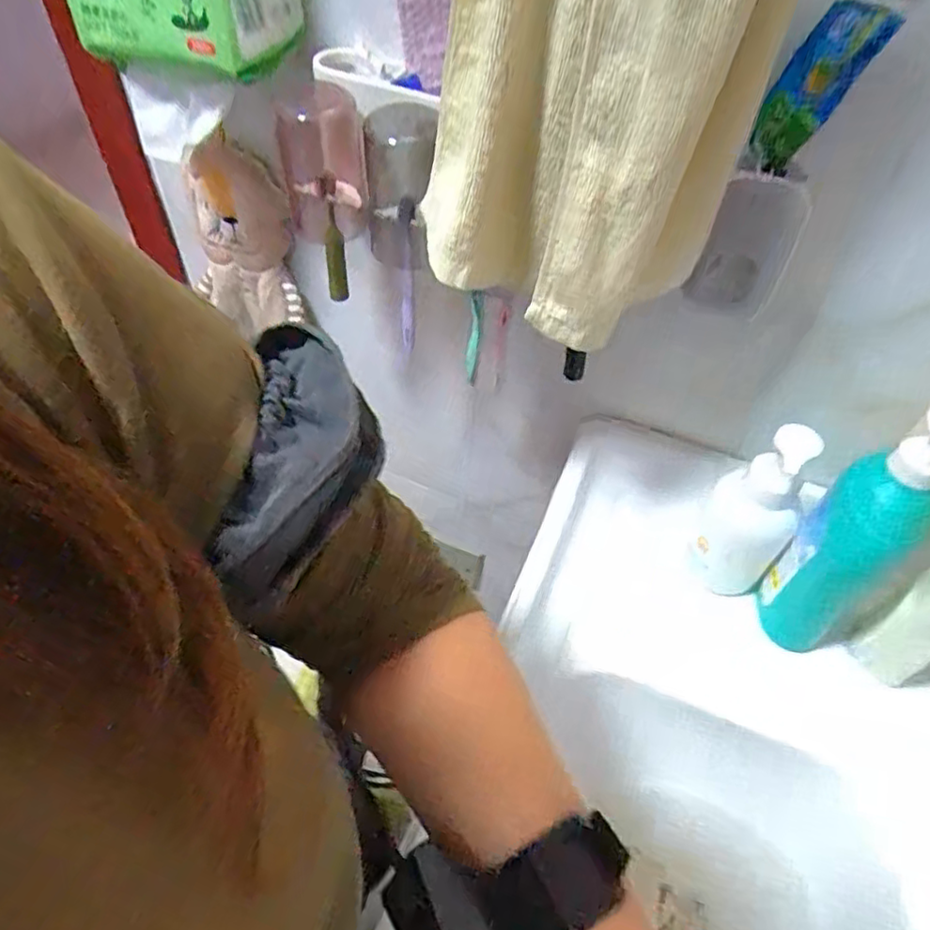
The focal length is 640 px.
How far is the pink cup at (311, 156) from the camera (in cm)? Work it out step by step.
Edges: (309, 83), (322, 243)
Actual span ≈ 14.4 cm
Apparent span = √((322 − 309)² + (243 − 83)²) = 161 px
Distance from the camera = focal length × actual span ÷ apparent span = 640 × 14.4 ÷ 161 = 57.2 cm
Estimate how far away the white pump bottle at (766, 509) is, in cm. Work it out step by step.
Edges: (797, 423), (712, 592)
Actual span ≈ 17.1 cm
Apparent span = √((797 − 712)² + (592 − 423)²) = 189 px
Distance from the camera = focal length × actual span ÷ apparent span = 640 × 17.1 ÷ 189 = 57.9 cm
